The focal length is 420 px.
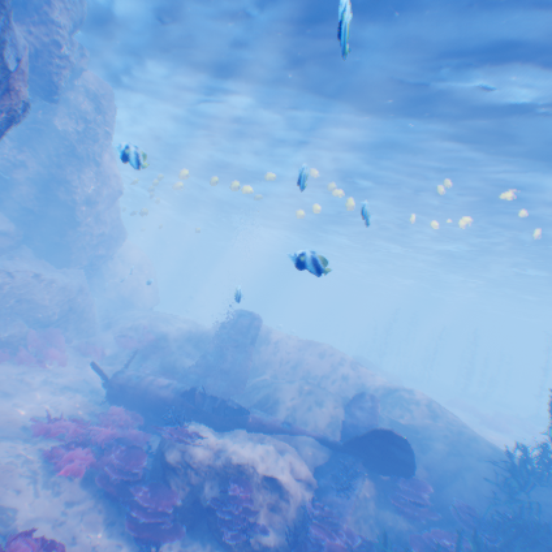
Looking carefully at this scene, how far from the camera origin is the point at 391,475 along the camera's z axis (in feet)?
40.1

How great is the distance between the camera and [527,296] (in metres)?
49.5

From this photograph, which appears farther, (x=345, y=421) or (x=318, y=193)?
(x=318, y=193)

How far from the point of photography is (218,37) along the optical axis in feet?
45.9

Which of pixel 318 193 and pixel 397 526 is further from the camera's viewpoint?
pixel 318 193

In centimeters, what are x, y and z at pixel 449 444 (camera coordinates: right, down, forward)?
(559, 551, 1394)

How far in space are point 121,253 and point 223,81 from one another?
64.2 ft

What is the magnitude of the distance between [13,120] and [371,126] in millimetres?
13604

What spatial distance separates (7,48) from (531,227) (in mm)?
26901

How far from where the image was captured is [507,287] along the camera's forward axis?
154 feet

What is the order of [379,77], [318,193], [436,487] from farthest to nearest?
[318,193] > [379,77] > [436,487]

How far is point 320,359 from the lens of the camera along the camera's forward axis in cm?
1922

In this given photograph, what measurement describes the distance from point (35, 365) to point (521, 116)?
66.3ft

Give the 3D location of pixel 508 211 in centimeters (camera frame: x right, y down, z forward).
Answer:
(1263, -351, 2393)

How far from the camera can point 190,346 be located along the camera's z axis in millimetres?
22089

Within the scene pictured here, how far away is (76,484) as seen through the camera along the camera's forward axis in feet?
32.8

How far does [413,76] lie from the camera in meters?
13.8

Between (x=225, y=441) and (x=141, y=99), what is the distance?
17.2 m

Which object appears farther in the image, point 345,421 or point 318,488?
point 345,421

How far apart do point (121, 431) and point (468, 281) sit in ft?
152

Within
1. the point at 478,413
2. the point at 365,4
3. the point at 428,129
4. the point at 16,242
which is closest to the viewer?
the point at 365,4

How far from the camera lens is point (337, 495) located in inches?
441

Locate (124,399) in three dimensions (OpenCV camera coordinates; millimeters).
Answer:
(-5519, 4451, 14600)
